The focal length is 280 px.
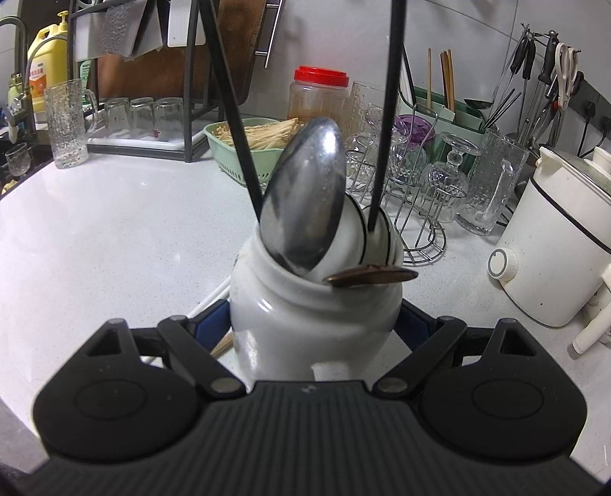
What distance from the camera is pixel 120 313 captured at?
0.632 ft

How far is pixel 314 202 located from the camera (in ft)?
0.263

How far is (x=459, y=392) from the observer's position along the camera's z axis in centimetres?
4.8

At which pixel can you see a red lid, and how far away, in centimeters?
(322, 77), 38.5 centimeters

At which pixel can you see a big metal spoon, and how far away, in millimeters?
(306, 198), 81 millimeters

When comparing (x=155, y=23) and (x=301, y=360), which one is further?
(x=155, y=23)

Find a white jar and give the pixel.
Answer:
(316, 305)

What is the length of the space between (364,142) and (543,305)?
301 millimetres

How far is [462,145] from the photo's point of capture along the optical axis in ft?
0.980

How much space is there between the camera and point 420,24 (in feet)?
1.223

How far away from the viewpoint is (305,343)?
0.296 ft

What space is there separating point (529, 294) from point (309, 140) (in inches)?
12.65

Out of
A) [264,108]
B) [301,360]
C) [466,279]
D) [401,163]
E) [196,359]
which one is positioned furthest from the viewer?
[264,108]

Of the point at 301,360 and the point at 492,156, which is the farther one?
the point at 492,156

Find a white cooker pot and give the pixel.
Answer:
[553, 248]

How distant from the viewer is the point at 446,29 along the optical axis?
0.367 meters

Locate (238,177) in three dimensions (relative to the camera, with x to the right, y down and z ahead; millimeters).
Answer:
(-95, -77, 367)

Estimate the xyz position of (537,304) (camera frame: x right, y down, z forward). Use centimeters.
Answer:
(26.6, 8.1, 24.3)

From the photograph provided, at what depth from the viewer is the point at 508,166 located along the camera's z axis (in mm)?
305

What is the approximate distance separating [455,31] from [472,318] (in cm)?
48.2

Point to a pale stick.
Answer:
(222, 345)

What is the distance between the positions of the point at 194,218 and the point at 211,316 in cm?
23.2

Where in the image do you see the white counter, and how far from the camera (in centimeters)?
(115,229), 27.0 centimeters
